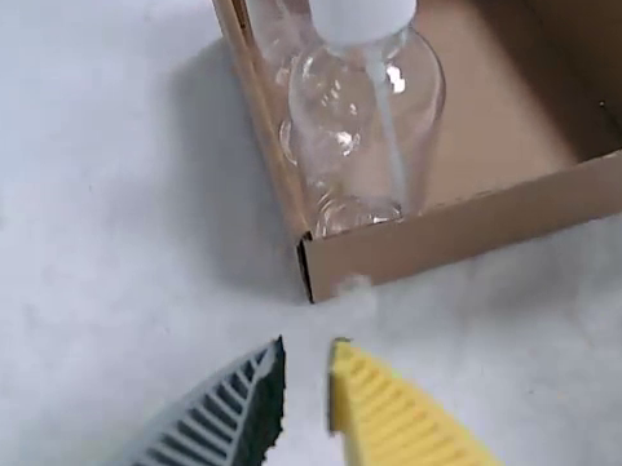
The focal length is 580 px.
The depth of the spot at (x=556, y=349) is 24.2 cm.
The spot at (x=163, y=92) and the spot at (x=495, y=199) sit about 18.9 cm from each other.
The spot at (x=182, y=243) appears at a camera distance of 27.7 cm.
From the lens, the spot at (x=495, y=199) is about 22.7 cm away.
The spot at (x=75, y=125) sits 31.4 cm from the camera.
